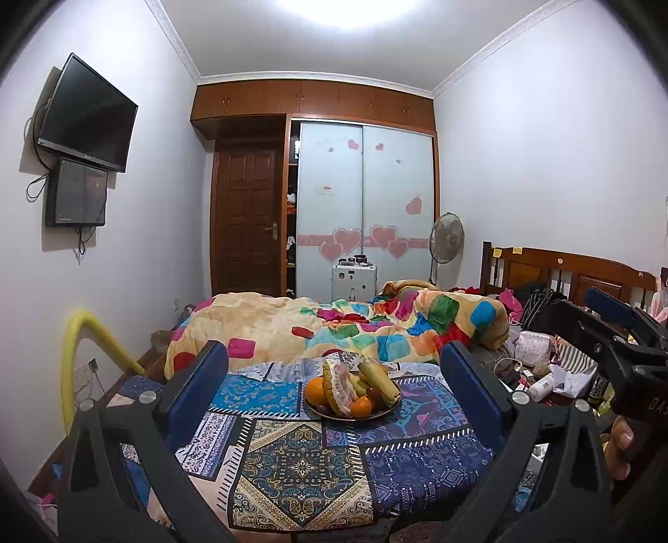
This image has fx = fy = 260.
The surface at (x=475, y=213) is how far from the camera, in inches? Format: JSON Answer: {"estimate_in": 73.6}
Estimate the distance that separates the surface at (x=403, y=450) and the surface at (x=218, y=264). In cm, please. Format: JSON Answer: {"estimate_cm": 291.5}
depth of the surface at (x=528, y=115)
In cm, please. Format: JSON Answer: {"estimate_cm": 108.2}
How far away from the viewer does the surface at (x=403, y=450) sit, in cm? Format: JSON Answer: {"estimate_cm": 31.5}
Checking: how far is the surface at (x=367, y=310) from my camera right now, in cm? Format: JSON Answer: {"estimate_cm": 134.7}
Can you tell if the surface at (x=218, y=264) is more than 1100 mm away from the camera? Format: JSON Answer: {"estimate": true}
